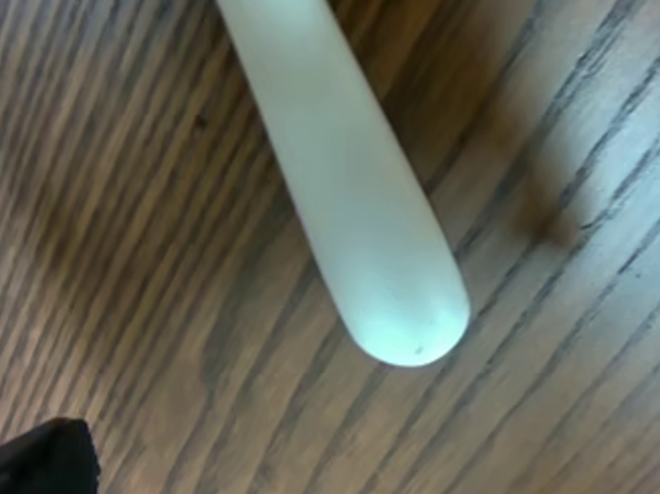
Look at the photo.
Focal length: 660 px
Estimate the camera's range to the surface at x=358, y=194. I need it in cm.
10.0 centimetres

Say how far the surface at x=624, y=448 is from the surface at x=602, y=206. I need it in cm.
6.3 centimetres

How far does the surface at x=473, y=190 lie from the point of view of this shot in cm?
10.9 centimetres

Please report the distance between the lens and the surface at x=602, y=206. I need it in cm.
11.0 centimetres

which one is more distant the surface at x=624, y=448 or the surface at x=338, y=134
the surface at x=624, y=448

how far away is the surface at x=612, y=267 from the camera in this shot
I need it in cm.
11.7 centimetres

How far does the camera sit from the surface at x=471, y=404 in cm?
13.4 centimetres

